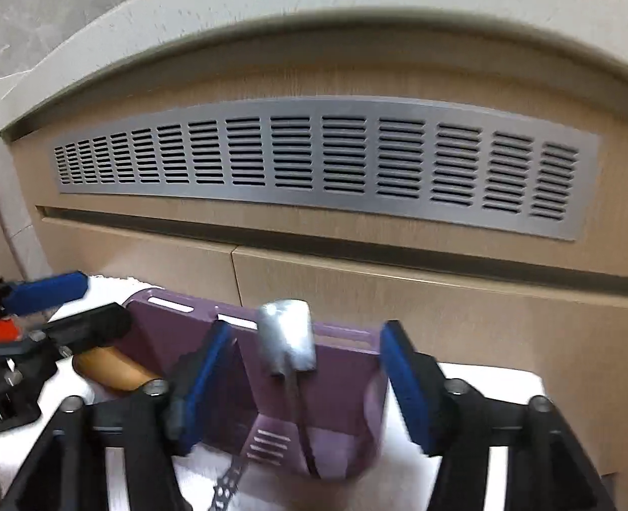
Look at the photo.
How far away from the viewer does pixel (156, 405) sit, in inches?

2.8

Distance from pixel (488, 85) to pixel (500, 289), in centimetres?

15.5

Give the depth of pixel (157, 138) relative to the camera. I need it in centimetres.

23.9

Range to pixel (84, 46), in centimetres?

17.9

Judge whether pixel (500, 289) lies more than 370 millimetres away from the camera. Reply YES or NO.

NO

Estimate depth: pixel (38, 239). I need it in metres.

0.446

